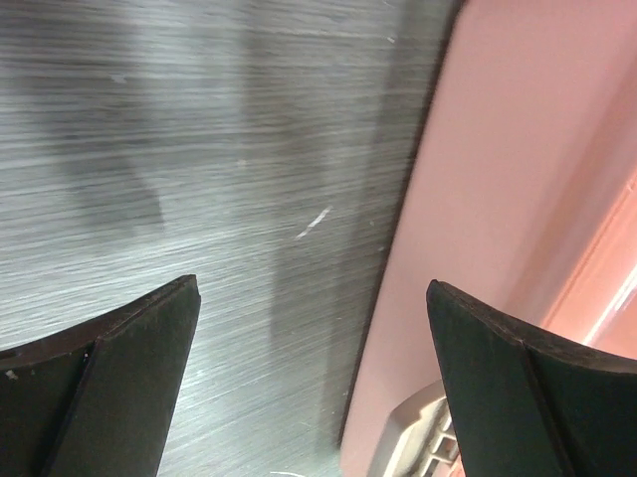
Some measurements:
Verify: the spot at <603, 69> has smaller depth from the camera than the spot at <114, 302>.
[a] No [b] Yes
b
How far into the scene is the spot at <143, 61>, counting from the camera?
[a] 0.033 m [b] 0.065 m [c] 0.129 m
c
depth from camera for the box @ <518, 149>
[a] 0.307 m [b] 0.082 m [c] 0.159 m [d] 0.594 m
c
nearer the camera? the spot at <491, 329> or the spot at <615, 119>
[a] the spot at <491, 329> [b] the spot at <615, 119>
a
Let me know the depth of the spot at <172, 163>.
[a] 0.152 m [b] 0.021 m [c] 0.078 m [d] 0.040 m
a
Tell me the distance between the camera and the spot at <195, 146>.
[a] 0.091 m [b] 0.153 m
b
